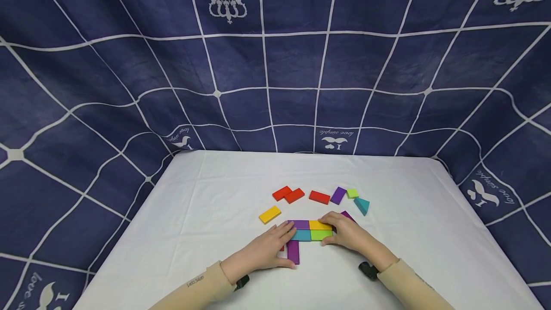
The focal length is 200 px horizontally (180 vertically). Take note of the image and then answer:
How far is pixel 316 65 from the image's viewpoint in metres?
0.526

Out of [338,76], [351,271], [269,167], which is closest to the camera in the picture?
[351,271]

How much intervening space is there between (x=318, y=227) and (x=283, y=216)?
0.102 meters

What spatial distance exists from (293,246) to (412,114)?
1.762ft

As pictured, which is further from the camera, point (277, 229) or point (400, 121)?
point (400, 121)

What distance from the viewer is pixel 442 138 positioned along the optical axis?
66.2 cm

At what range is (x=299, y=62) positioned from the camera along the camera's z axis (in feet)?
1.719

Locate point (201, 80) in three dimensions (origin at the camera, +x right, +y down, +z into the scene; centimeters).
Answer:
(-21.0, -22.3, 53.3)

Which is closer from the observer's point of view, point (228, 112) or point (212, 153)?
point (228, 112)

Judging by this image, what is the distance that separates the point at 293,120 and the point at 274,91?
13.2 centimetres

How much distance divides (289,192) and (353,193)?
0.202 m

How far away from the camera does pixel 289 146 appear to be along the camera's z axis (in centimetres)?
81.3

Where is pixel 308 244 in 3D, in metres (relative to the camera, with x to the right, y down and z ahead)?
(0.078, 0.259, 0.516)

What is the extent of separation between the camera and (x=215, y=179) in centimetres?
69.5

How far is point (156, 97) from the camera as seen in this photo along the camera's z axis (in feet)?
1.984

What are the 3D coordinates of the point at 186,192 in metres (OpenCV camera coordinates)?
(-0.306, 0.139, 0.657)

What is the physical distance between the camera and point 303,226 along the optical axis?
541 millimetres

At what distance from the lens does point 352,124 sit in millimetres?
664

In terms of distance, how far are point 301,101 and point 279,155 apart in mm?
263

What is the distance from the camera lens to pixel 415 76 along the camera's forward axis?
49.9 centimetres

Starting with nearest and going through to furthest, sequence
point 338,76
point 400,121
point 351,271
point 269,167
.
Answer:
point 351,271
point 338,76
point 400,121
point 269,167

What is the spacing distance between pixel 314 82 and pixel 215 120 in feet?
1.144

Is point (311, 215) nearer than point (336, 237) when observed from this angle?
No
